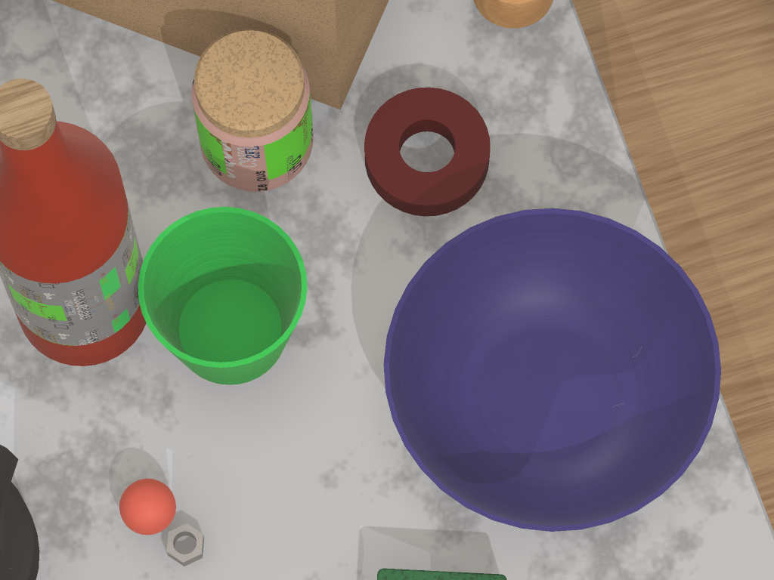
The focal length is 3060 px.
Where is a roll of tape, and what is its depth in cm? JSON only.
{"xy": [431, 118], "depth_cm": 174.3}
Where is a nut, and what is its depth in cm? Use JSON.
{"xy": [179, 534], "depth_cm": 168.1}
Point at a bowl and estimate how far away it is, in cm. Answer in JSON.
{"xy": [552, 369], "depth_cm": 171.2}
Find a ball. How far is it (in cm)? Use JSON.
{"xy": [147, 507], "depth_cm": 166.2}
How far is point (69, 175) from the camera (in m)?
1.507
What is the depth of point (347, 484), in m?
1.697
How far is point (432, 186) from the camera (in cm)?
173.0
